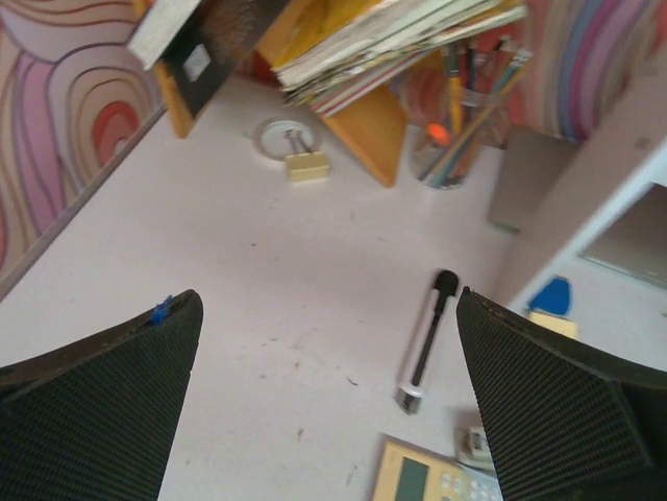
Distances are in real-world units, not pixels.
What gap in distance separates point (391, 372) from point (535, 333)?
0.32 metres

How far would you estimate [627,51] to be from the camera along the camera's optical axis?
1.717ft

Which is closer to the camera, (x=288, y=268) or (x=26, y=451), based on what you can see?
(x=26, y=451)

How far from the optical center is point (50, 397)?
7.2 cm

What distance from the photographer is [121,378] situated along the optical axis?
0.307 feet

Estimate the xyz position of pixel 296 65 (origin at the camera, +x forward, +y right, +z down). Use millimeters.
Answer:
(404, -37, -183)

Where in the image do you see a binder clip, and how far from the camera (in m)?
(305, 165), 0.527 m

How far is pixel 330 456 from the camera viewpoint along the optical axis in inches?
14.03

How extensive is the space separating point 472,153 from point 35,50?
1.675 feet

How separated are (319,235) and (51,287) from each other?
0.29m

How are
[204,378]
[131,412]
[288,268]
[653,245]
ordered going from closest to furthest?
[131,412] < [204,378] < [288,268] < [653,245]

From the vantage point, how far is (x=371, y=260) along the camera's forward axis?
0.48m

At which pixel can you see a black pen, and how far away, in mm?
(430, 333), 418 mm

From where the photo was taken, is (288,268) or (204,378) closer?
(204,378)

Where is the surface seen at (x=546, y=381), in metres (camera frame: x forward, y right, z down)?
(0.087, 0.045, 0.028)

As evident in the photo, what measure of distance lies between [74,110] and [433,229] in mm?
470

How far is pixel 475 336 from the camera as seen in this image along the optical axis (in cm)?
12.5

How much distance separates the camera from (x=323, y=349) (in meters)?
0.41

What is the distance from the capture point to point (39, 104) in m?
0.45
